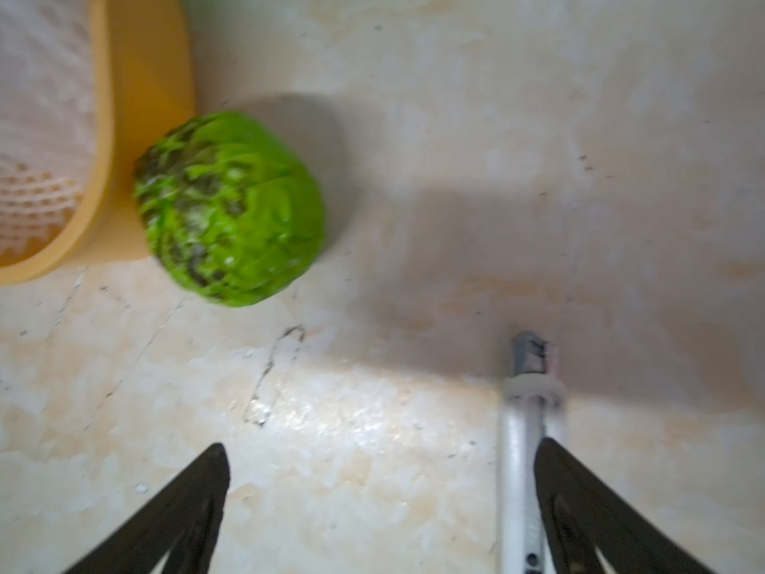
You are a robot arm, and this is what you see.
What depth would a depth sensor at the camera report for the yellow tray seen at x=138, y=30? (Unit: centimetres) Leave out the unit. 12.3
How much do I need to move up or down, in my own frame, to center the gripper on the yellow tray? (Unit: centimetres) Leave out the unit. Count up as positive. +11.3
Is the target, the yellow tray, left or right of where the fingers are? left
